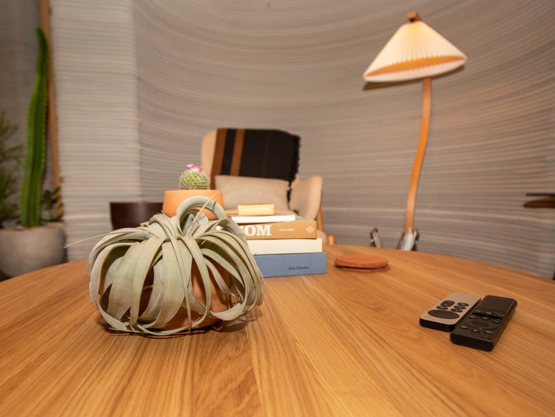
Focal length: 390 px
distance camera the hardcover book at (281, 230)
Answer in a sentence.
It's roughly 974 mm from the lens.
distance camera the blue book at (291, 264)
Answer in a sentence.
It's roughly 990 mm from the lens.
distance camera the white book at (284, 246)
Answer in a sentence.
It's roughly 990 mm from the lens.
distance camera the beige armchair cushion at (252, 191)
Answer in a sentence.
It's roughly 2359 mm from the lens.
